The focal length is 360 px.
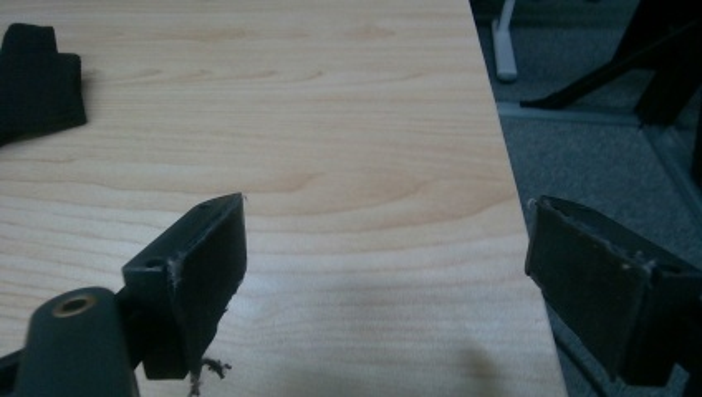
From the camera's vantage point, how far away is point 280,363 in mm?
117

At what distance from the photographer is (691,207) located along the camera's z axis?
0.833 meters

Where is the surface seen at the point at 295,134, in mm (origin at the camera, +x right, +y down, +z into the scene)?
(-30, -35, 198)

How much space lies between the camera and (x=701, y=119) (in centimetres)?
97.9

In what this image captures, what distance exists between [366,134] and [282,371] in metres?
0.124

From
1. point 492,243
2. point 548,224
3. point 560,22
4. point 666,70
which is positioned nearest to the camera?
point 548,224

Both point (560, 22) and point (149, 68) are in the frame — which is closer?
point (149, 68)

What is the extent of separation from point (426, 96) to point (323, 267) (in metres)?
0.129

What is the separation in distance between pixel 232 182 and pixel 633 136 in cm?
120.8

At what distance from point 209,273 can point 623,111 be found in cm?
135.5

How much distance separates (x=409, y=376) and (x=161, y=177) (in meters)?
0.148

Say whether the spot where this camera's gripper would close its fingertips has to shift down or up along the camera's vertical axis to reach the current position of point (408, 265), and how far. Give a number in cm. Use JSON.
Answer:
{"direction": "down", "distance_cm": 2.0}

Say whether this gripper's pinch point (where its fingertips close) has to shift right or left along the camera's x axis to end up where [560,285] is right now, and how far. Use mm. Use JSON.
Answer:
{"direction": "right", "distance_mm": 39}

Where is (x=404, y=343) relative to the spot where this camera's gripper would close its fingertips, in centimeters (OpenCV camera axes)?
(0.9, 4.2, 0.7)

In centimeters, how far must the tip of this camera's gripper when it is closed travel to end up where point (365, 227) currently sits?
4.1

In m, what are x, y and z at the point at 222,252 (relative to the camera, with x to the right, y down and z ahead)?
(-0.029, 0.012, 0.082)

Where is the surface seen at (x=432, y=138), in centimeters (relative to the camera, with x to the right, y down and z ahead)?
(4.4, -3.2, 19.0)

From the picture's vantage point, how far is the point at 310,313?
0.128m

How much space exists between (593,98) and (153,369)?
1.386 m

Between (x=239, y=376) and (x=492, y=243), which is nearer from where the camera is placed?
(x=239, y=376)

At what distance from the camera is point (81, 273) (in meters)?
0.144

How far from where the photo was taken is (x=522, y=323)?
0.399 feet

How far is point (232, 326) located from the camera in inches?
4.97

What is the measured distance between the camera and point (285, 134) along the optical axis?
199 millimetres

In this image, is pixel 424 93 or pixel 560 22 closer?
pixel 424 93

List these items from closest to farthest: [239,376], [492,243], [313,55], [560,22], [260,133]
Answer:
[239,376] < [492,243] < [260,133] < [313,55] < [560,22]

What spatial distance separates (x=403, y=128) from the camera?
0.647 feet
